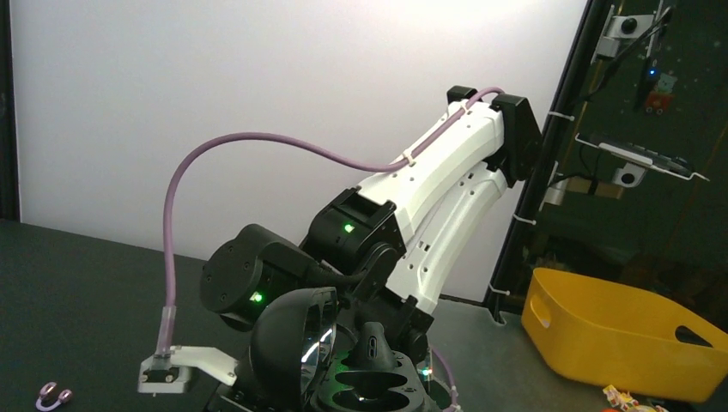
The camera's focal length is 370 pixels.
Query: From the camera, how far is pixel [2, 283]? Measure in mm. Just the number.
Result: 539
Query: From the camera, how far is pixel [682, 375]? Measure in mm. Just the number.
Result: 581
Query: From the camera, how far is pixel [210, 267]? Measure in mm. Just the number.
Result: 279
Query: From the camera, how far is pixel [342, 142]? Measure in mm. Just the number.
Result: 705
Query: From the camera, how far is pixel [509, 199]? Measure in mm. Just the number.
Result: 739
